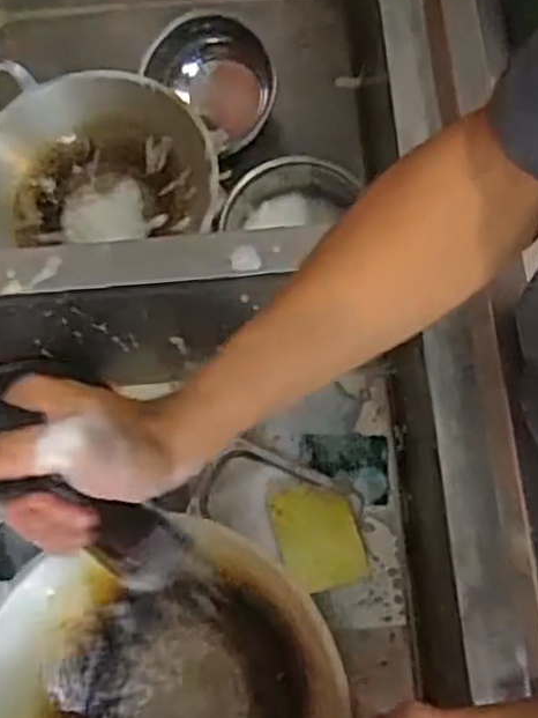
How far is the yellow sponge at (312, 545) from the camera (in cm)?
82.9
